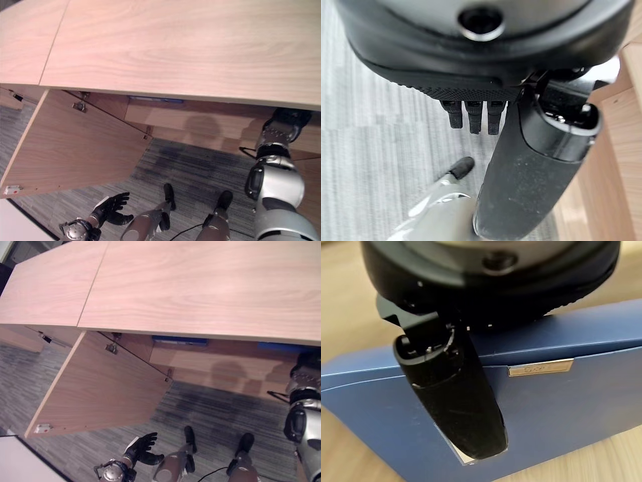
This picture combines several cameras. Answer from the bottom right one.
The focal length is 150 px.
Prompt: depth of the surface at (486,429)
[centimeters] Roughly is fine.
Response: 8 cm

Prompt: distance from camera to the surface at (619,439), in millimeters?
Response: 192 mm

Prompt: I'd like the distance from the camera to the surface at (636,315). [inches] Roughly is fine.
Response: 4 in

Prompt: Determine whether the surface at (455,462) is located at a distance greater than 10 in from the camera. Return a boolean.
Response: false

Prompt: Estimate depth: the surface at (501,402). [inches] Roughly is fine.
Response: 4 in

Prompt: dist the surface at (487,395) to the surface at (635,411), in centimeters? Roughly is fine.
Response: 19 cm

